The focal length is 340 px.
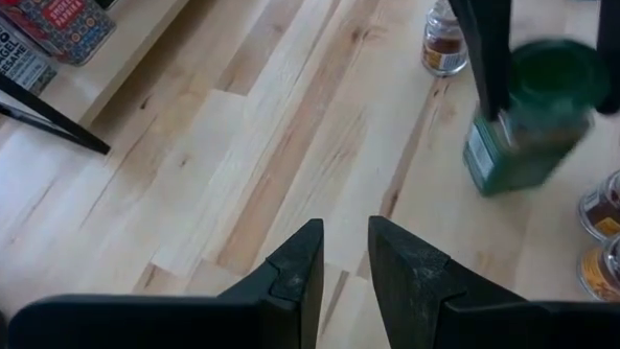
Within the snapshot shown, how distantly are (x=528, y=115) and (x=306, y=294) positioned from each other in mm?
146

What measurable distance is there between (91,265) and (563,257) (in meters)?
0.37

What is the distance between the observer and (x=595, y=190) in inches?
8.72

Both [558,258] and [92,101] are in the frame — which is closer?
[558,258]

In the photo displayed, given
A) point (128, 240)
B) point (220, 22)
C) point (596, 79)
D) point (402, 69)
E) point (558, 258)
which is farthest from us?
point (220, 22)

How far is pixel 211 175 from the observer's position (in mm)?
313

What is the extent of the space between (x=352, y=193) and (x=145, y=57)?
311 mm

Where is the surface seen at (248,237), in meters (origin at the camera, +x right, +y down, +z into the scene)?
(-0.051, 0.052, 0.278)

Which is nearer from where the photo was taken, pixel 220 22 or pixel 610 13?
pixel 610 13

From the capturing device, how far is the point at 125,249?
0.30 m

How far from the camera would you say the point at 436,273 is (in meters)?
0.07

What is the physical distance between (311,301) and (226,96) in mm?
316

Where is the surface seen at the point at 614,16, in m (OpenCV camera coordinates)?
(0.132, -0.069, 0.146)

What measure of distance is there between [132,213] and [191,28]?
242mm

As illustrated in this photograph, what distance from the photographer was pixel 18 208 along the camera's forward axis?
1.123 ft

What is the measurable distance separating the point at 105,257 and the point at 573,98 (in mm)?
348

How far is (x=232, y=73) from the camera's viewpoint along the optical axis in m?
0.37

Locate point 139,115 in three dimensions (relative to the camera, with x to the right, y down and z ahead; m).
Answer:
(-0.186, -0.064, 0.367)

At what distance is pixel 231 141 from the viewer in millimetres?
326

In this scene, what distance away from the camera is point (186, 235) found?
29.0 centimetres

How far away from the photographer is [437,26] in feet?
0.90

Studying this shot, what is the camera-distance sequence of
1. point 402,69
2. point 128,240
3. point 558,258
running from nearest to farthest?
1. point 558,258
2. point 128,240
3. point 402,69

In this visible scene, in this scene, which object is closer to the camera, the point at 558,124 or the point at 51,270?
the point at 558,124
